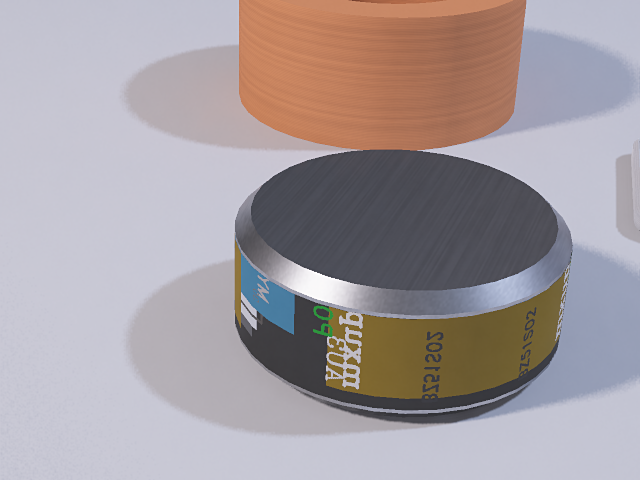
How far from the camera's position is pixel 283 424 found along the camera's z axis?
290 millimetres

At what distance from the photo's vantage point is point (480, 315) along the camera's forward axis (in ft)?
0.913

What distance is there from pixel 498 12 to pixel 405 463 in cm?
19.6

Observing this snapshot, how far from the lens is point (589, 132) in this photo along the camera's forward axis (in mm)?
448

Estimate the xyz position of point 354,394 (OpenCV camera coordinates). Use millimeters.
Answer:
(8, 36, 287)

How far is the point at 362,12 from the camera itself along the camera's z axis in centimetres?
40.9

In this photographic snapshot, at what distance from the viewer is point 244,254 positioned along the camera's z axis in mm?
298

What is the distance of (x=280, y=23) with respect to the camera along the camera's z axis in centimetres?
42.1

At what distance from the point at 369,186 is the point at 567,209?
3.78 inches

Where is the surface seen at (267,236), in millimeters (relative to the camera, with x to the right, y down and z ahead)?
(-13, -1, 297)

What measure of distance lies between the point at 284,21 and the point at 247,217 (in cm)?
13.2

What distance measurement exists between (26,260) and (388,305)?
12.7cm

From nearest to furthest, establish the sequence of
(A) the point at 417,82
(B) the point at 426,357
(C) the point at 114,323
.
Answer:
(B) the point at 426,357 → (C) the point at 114,323 → (A) the point at 417,82

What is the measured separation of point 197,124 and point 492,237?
17.2 centimetres

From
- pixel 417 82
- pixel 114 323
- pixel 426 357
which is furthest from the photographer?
pixel 417 82

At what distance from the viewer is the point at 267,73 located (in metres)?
0.435

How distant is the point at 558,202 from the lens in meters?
0.397

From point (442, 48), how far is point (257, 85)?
2.77 inches

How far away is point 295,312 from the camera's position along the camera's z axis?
285mm

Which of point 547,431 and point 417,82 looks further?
point 417,82

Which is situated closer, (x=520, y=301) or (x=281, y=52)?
(x=520, y=301)

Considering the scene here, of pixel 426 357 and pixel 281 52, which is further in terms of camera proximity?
pixel 281 52

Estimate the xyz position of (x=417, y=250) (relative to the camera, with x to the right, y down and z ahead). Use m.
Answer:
(0.023, 0.002, 0.293)
